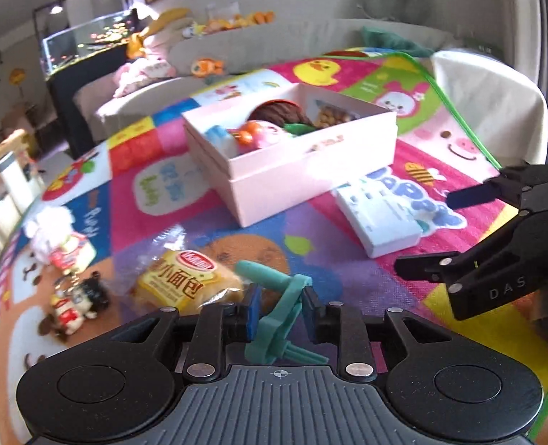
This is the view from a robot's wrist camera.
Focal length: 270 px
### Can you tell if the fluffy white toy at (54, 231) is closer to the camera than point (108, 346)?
Nope.

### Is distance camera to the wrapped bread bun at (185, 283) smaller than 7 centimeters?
Nope.

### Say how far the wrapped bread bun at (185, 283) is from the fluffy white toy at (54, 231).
Roughly 22.4 centimeters.

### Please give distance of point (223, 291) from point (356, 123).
Roughly 19.5 centimeters.

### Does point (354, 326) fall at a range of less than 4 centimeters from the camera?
Nope.

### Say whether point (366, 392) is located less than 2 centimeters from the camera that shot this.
Nope.

